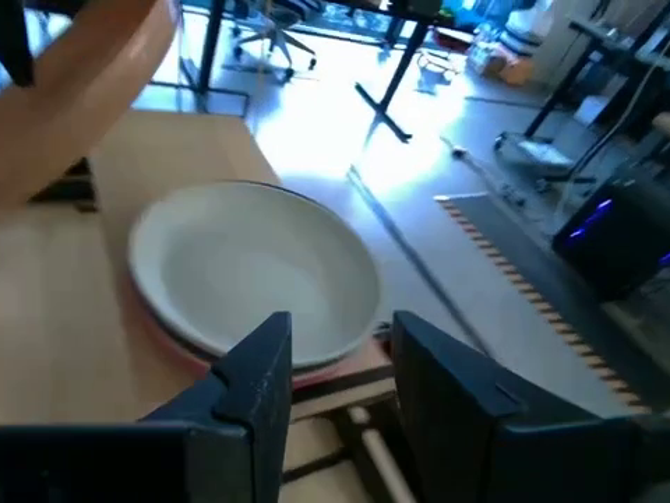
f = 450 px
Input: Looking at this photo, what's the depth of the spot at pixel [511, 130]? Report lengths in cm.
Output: 409.9 centimetres
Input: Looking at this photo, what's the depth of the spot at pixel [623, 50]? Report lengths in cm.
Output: 290.7 centimetres
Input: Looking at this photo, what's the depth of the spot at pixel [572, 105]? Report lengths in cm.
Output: 481.0 centimetres
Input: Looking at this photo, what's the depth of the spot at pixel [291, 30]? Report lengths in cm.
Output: 384.5 centimetres
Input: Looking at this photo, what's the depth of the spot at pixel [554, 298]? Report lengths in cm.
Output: 245.6 centimetres
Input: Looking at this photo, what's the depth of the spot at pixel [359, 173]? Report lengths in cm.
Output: 268.0 centimetres
